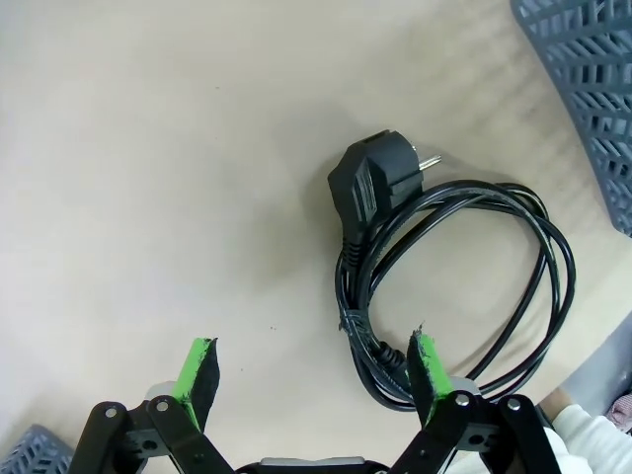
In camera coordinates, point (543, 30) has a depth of 14.6cm.
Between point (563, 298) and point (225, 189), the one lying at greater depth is point (563, 298).
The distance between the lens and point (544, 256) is 20.5cm.
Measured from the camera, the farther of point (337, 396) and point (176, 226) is point (337, 396).
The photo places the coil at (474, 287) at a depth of 21.2cm.
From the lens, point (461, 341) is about 22.3cm away.
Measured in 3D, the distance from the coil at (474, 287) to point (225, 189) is 16.1cm.
